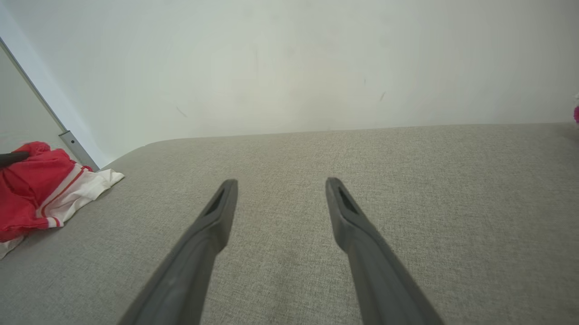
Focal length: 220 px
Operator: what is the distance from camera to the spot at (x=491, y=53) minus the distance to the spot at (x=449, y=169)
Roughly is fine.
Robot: That's about 13cm.
